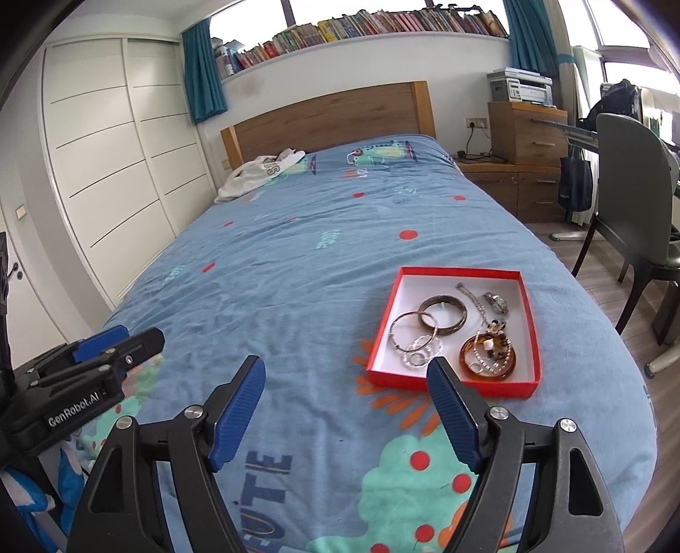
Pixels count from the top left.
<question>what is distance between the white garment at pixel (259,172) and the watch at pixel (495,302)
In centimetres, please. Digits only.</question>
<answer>149.7</answer>
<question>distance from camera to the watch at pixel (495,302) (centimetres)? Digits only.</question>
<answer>34.7</answer>
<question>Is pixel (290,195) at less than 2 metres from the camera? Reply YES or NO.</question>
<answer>YES.</answer>
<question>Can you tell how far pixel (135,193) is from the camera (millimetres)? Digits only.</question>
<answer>1103</answer>
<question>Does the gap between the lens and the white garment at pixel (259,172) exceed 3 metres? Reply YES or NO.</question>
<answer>NO.</answer>
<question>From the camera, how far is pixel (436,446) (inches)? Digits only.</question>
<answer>8.9</answer>
